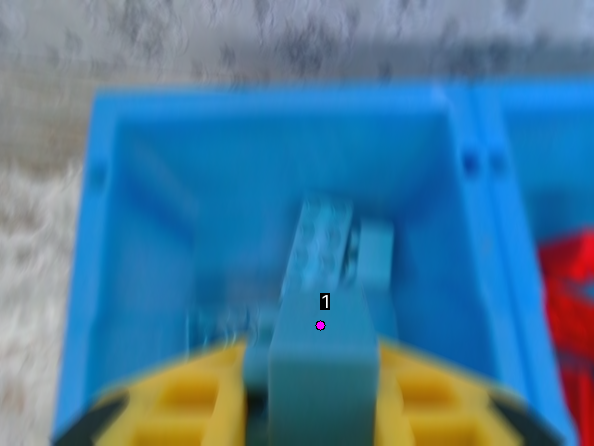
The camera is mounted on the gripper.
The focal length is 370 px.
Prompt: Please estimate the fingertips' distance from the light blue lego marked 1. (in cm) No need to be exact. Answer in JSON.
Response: {"value_cm": 3}

